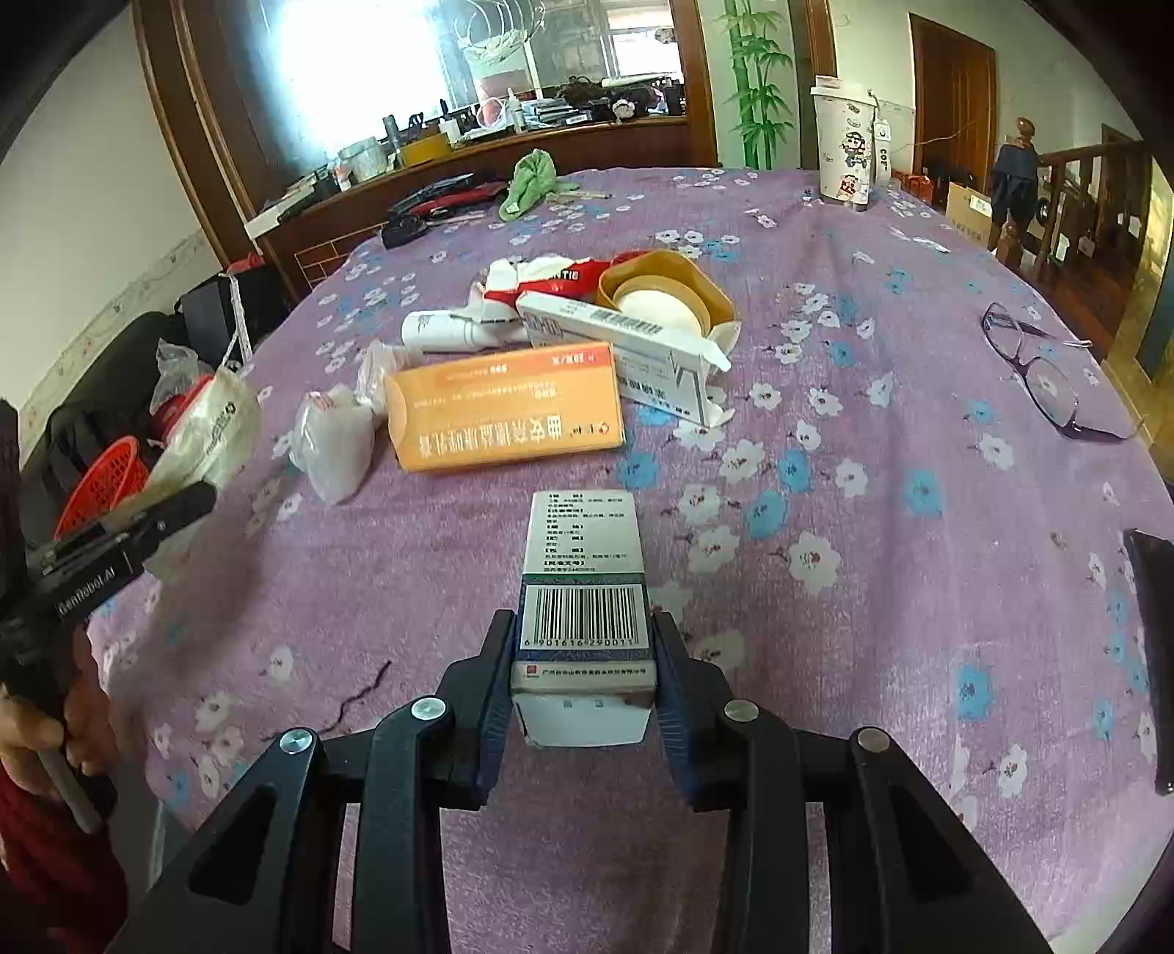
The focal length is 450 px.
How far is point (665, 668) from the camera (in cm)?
9.5
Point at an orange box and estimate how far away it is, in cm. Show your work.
Pixel: (536, 402)
Edge pixels: (496, 352), (510, 460)
Size in the image = √((510 - 496)² + (460 - 352)²) = 109 px
True size ≈ 4.8 cm
Depth = focal length · true size / size in the image = 450 · 4.8 / 109 = 19.8 cm
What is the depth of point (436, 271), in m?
0.416
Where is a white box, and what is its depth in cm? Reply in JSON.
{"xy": [585, 667], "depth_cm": 9.9}
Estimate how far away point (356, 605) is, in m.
0.183
